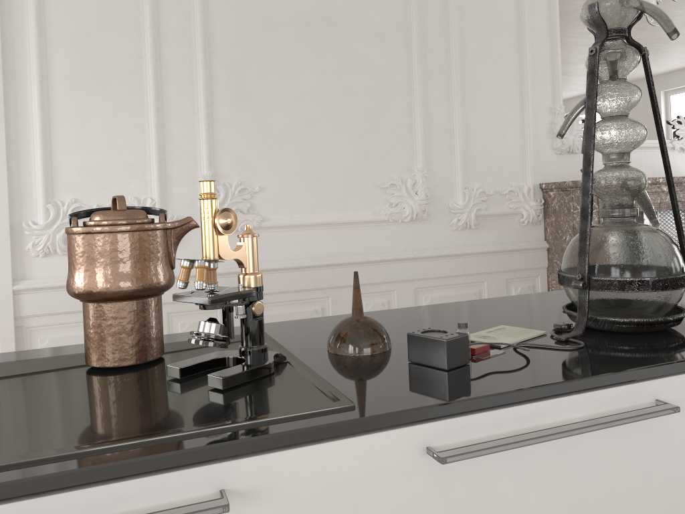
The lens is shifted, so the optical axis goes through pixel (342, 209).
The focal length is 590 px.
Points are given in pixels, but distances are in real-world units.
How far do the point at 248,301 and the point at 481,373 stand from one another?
14.3 inches

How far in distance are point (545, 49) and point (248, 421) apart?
4294 millimetres

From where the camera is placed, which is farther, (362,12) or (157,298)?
(362,12)

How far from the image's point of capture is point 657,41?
15.7ft

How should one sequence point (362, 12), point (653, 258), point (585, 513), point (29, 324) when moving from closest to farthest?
point (585, 513), point (653, 258), point (29, 324), point (362, 12)

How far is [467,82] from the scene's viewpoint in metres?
4.15

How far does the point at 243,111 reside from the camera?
359 cm

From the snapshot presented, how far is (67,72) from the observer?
325 cm

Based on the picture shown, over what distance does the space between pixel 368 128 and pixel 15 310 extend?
2306 millimetres

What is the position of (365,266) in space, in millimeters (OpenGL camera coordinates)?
(150, -370, -3833)

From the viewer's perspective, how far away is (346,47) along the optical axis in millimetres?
3832

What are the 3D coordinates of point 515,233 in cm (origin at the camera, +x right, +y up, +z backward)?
(125, -18, -427)

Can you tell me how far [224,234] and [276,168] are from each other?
2.80 meters

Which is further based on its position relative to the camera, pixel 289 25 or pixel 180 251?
pixel 289 25

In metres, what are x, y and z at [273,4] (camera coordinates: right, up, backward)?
(-0.43, 1.27, -3.66)

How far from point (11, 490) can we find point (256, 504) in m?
0.24

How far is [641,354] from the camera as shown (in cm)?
90

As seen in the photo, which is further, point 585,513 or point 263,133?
point 263,133

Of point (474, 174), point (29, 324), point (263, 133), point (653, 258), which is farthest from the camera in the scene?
point (474, 174)

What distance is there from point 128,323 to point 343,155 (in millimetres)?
2923

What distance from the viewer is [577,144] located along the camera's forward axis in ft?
14.5

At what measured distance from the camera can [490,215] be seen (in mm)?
4172

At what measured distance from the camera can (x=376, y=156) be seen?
390 centimetres
